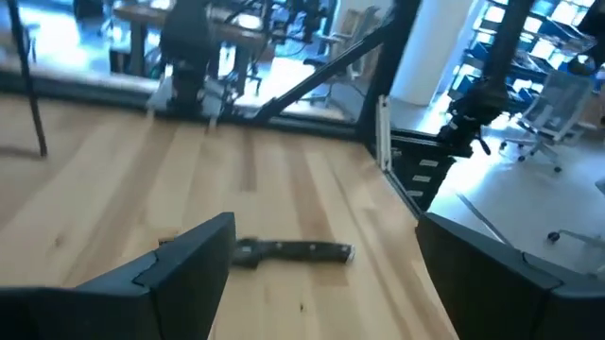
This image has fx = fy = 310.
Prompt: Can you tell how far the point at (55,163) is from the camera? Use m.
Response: It's roughly 0.375 meters from the lens.

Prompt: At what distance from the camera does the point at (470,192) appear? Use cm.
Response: The depth is 251.5 centimeters.

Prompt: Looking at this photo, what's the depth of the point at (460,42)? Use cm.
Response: Somewhere near 378.1 centimeters.

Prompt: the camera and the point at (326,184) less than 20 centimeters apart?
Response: no

